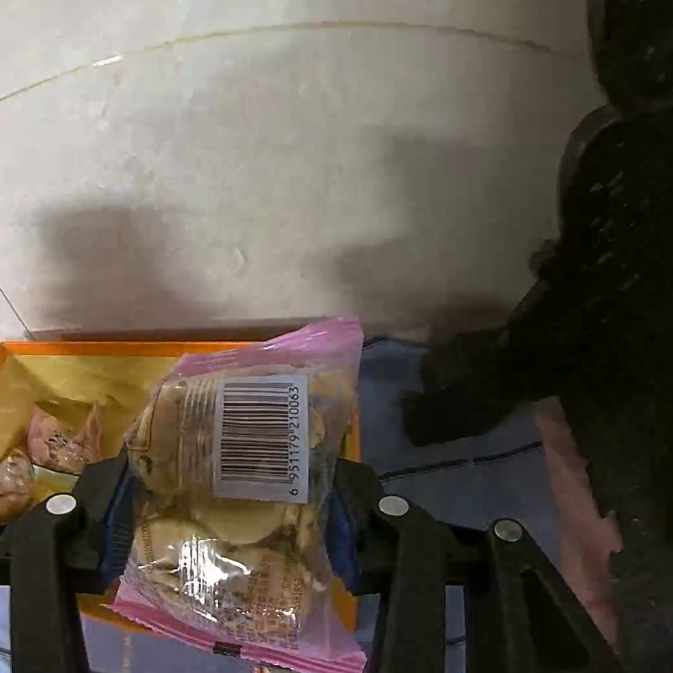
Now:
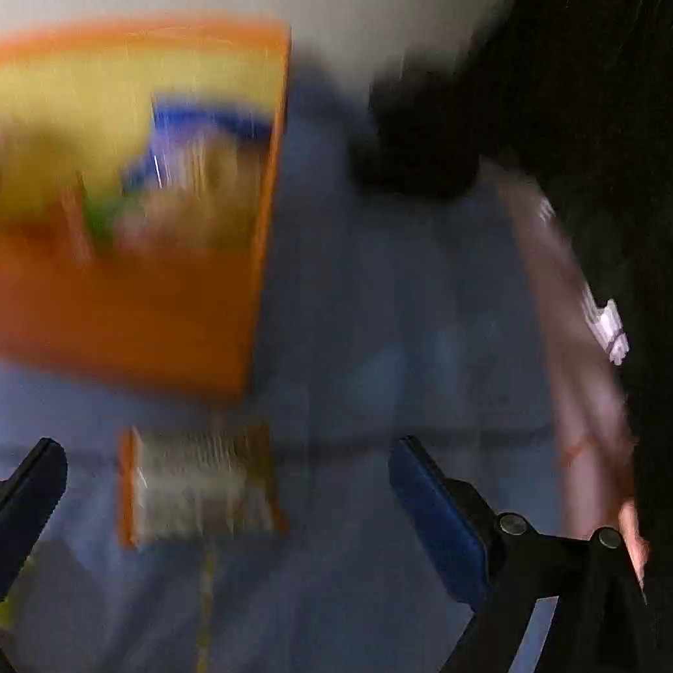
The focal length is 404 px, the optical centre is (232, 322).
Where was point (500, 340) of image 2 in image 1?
hidden
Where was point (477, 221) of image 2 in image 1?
[507, 459]
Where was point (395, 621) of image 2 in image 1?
out of view
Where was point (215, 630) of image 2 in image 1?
out of view
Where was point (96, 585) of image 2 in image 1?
out of view
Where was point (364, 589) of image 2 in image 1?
out of view
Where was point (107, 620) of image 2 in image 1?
out of view
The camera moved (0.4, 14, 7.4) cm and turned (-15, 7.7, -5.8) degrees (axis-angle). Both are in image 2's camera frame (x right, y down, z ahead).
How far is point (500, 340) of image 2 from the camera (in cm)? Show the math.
Match in image 1: hidden, so can't triangulate
Estimated depth ≈ 21.4 cm
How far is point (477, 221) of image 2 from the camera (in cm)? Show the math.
Match in image 1: (507, 459)
Lens distortion: too large to triangulate
Estimated depth ≈ 26.2 cm
